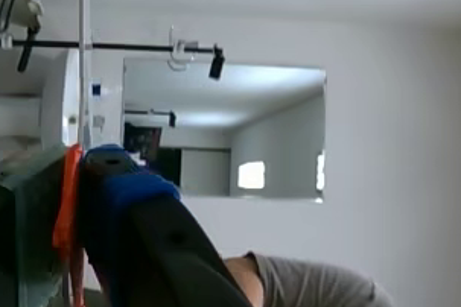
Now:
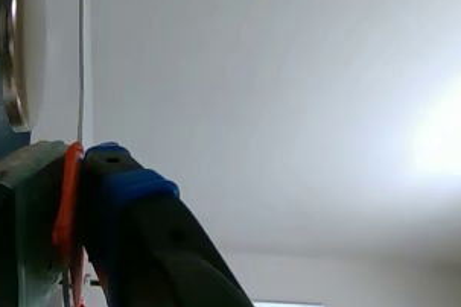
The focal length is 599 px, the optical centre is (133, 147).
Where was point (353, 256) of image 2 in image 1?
[359, 21]
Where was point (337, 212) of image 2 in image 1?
out of view
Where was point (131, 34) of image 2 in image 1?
out of view
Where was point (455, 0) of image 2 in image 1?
out of view
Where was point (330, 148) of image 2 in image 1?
out of view
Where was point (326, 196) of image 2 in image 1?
out of view
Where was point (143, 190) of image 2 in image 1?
on the gripper
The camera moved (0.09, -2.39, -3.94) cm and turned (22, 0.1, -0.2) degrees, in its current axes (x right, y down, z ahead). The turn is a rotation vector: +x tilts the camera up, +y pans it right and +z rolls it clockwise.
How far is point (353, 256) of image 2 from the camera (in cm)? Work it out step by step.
Same point in image 1: (359, 21)
Lens distortion: small
Corrected for the turn = (359, 21) rotated by (-22, -0.1, 0.2) degrees = (357, 255)
Parallax in x = 357 - 353 = 4 px, too small to triangulate
Depth by eye: about 248.8 cm
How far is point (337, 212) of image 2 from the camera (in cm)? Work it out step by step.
Same point in image 1: out of view, so can't triangulate
Depth by eye: about 212.2 cm
